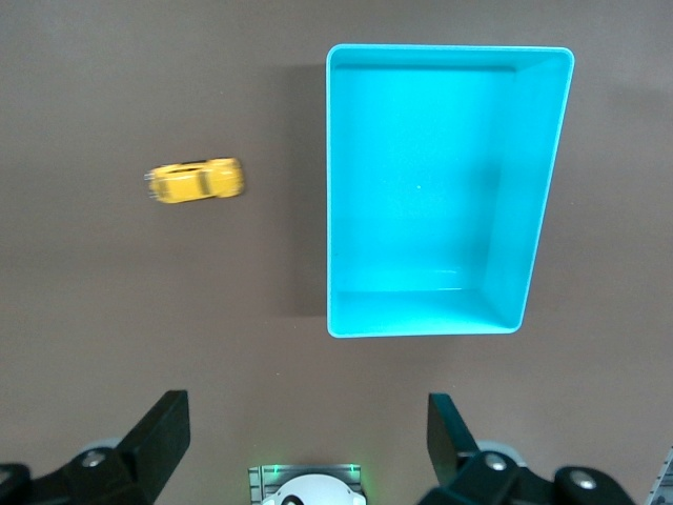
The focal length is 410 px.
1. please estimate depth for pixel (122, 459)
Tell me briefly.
Approximately 0.112 metres.
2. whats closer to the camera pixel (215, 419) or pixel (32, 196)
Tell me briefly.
Pixel (32, 196), by the look of it.
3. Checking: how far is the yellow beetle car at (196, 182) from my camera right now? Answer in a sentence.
The yellow beetle car at (196, 182) sits about 0.484 metres away.
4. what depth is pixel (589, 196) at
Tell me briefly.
About 0.550 metres from the camera.
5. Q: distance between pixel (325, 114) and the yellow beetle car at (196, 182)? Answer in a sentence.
It comes to 0.176 metres.
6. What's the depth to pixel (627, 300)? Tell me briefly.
Maybe 0.615 metres.
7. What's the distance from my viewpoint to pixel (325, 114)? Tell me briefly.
Approximately 0.495 metres.
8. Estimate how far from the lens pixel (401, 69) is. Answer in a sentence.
That's 0.479 metres.
